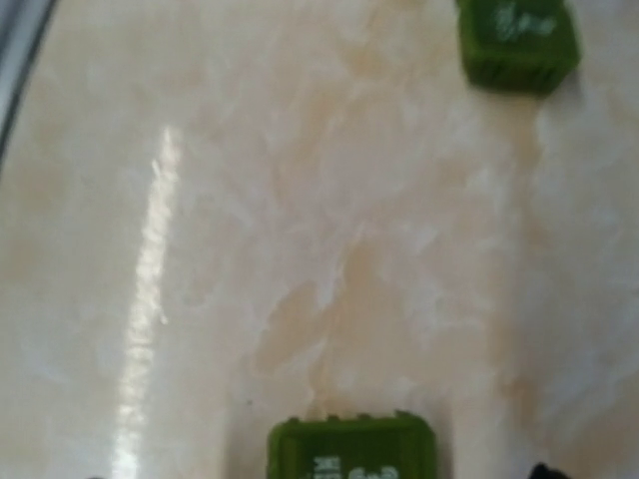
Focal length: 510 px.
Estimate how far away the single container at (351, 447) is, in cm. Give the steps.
Physical size ≈ 4.1 cm
Opposite edges: (268, 445), (436, 445)
Size in pixels = 436 − 268 = 168 px
Distance from the camera = focal length × physical size ÷ size in pixels = 510 × 4.1 ÷ 168 = 12.4 cm
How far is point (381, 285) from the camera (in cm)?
15.4
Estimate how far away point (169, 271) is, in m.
0.154
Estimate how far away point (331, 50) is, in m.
0.179
